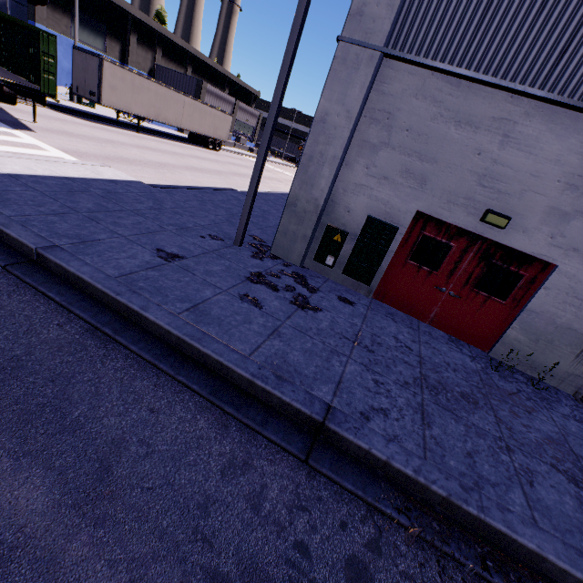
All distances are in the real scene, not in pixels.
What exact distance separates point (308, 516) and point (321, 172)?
6.52 m

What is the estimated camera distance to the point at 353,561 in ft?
8.35

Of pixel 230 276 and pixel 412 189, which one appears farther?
pixel 412 189

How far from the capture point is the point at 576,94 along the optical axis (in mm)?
5168

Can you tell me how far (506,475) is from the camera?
370cm

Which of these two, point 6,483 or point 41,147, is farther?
point 41,147

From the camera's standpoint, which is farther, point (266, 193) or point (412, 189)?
point (266, 193)

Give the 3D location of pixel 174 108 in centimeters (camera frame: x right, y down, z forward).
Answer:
(-1003, -1564, 2497)

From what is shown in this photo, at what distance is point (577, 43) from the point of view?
4.99 meters

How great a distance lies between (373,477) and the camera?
128 inches

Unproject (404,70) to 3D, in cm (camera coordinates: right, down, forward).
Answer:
(232, -452, 596)

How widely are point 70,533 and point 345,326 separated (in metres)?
4.64

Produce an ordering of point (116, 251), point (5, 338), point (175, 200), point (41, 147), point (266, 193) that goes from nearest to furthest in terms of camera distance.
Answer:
point (5, 338)
point (116, 251)
point (175, 200)
point (41, 147)
point (266, 193)

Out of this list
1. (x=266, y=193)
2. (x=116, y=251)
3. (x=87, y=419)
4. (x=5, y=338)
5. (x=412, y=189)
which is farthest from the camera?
(x=266, y=193)

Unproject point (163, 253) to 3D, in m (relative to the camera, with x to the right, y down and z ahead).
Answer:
(-2.57, -0.76, 5.86)

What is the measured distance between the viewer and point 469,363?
6207 millimetres

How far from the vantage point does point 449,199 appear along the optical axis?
20.7 ft

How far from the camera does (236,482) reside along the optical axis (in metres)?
2.79

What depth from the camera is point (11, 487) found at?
7.26 feet

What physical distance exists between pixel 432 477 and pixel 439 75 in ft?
22.9

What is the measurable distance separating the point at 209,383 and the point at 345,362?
2.16m

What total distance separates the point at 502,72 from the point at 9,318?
880 cm

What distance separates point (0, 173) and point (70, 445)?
24.1ft
